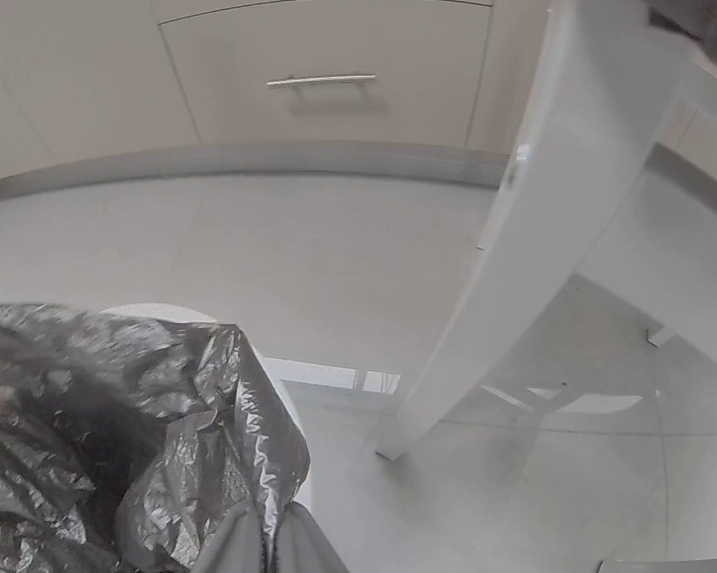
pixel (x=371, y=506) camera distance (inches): 13.6
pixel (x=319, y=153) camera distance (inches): 24.8
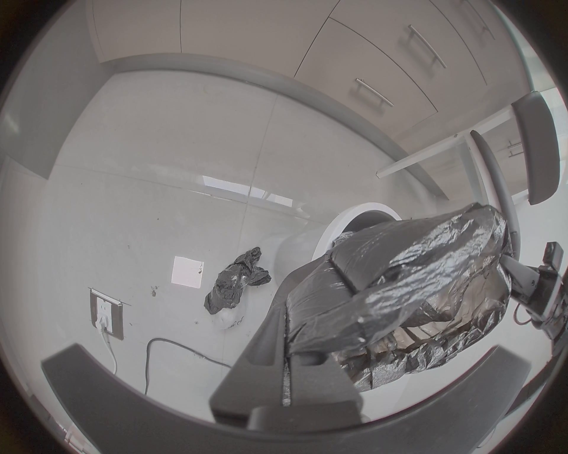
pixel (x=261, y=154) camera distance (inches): 16.4
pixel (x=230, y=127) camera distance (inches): 15.4
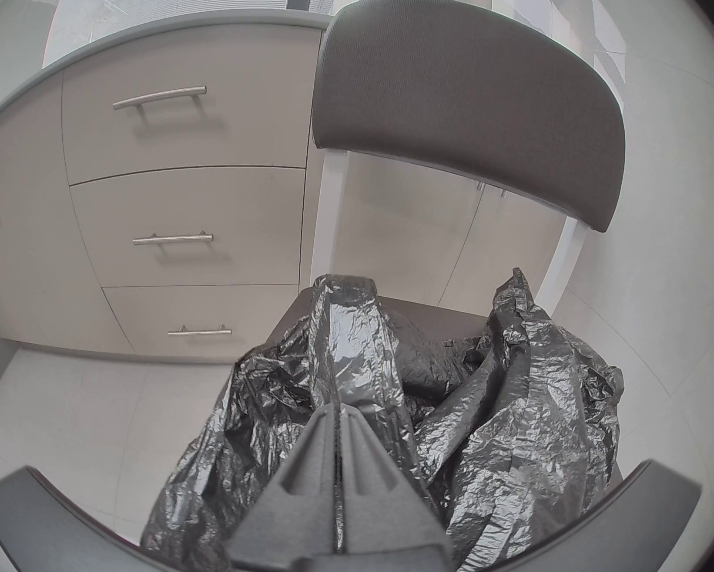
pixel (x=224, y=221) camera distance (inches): 13.0
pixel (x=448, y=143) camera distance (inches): 7.6
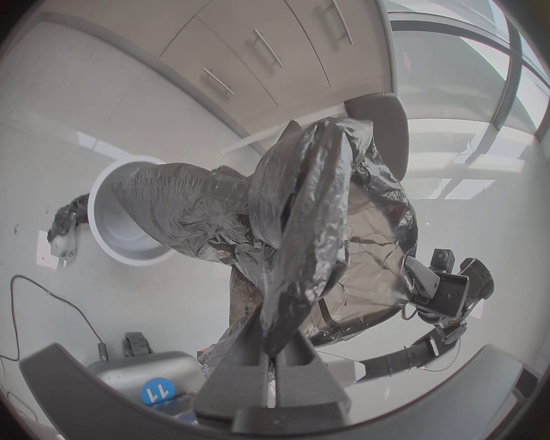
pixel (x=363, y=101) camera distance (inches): 14.5
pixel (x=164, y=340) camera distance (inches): 17.5
